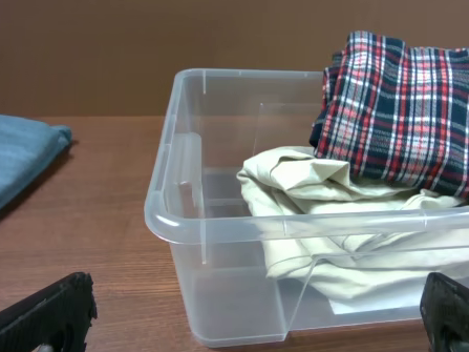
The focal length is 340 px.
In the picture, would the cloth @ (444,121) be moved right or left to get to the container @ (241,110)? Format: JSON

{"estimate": "left"}

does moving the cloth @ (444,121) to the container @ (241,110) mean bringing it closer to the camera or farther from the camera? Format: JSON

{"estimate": "farther"}

